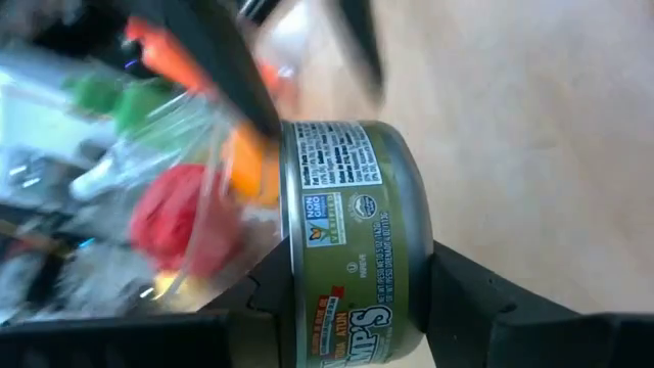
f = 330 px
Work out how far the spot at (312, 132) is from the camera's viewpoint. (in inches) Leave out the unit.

4.0

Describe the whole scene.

A tuna can with a green label is close to the camera, between the dark fingers of a gripper. Behind it is a pale, wood-like surface. On the left is a blurry jumble of things, including something red, something green and some orange pieces.

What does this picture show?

It shows a close-up of a gripper at a green-labelled can, with a pale surface and blurred clutter in the background.

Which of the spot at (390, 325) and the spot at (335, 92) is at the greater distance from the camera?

spot at (335, 92)

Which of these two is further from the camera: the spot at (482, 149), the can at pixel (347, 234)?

spot at (482, 149)

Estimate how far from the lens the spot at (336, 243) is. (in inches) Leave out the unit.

3.2

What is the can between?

The gripper's dark fingers

